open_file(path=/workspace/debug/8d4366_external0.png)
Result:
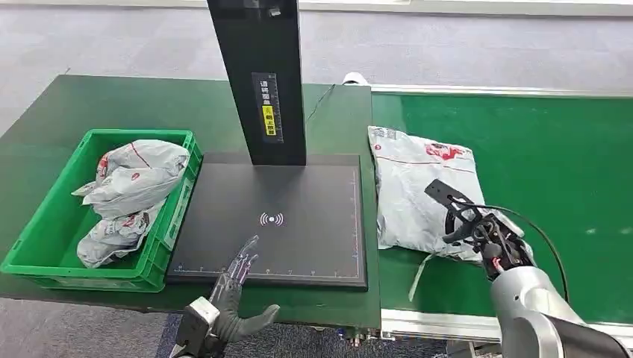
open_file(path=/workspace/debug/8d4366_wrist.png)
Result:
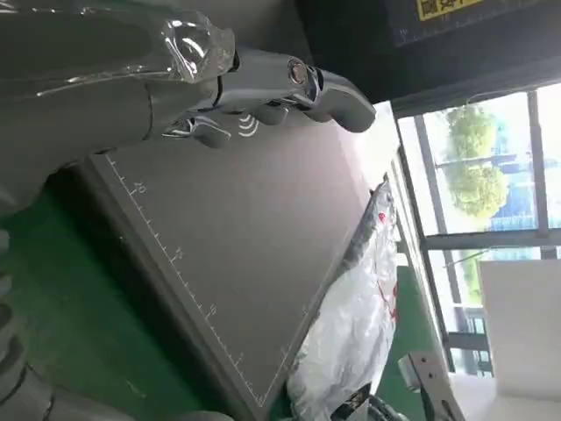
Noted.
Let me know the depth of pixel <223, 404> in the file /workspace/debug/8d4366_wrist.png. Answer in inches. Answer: 10.4
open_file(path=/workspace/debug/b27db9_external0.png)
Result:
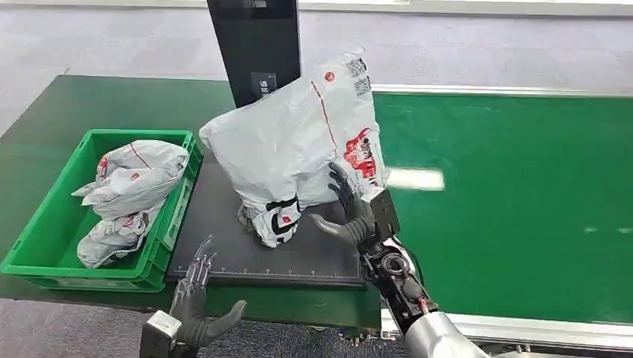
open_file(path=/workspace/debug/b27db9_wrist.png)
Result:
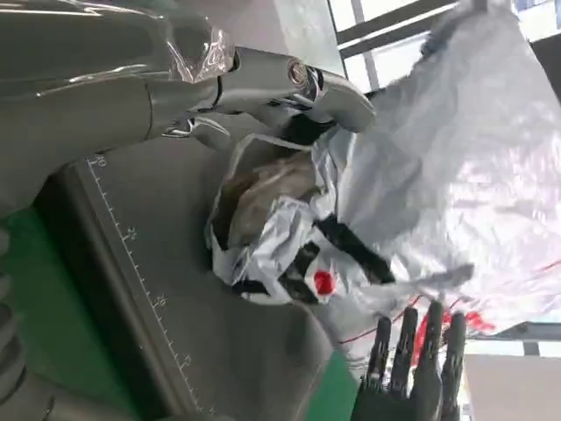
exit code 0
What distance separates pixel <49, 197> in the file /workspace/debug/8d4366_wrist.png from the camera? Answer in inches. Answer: 8.1
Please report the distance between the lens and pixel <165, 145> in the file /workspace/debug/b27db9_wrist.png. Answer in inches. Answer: 11.1
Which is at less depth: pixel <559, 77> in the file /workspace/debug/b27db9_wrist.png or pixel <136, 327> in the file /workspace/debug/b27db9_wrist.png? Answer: pixel <136, 327> in the file /workspace/debug/b27db9_wrist.png
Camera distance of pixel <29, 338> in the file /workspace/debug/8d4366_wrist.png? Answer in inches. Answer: 7.6
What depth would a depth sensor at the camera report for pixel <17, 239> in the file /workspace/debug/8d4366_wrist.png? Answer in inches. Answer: 7.6
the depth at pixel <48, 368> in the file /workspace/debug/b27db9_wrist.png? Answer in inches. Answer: 8.3
